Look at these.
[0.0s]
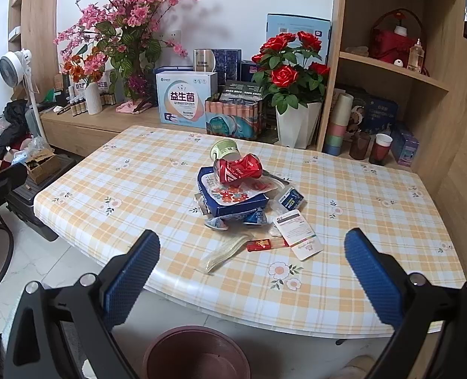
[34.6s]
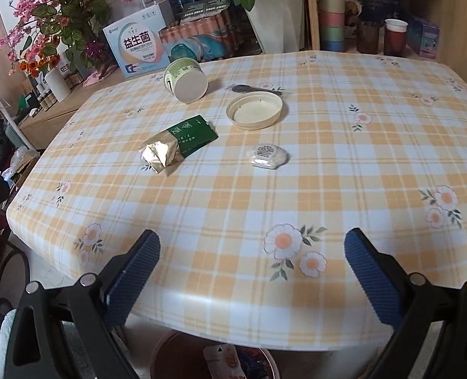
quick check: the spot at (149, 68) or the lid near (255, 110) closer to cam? The lid near (255, 110).
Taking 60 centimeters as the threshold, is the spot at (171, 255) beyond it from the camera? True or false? False.
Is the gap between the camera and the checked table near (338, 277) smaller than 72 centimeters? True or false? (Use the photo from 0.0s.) True.
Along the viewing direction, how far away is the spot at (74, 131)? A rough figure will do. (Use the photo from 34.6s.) 53 centimeters.
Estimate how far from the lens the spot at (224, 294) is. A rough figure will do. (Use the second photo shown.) 21 centimeters.
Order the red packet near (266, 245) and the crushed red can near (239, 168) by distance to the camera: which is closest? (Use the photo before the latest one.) The red packet.
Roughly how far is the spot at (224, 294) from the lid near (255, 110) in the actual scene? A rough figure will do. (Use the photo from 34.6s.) 29 centimeters.
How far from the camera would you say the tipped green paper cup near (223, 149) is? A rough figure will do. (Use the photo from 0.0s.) 61 centimeters.
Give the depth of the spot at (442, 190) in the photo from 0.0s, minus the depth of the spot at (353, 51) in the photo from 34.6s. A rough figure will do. 10 centimeters.
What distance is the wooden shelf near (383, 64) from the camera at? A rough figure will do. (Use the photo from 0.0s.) 50 centimeters.
